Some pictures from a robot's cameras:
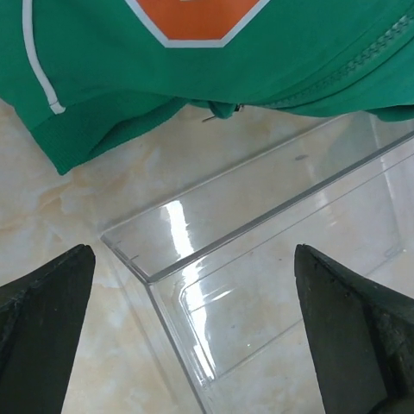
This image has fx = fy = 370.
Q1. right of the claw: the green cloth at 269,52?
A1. Yes.

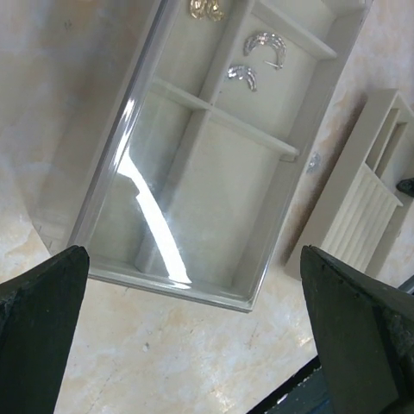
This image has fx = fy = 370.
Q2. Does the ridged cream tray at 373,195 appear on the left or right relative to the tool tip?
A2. right

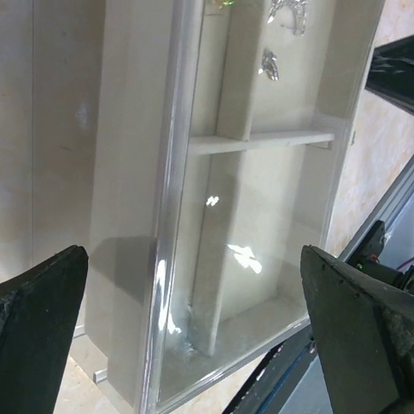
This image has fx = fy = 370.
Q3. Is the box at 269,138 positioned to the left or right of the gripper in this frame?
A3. right

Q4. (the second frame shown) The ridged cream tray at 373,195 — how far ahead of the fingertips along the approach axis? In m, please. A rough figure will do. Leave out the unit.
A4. 0.22

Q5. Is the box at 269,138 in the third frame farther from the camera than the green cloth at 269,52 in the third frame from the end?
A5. Yes.

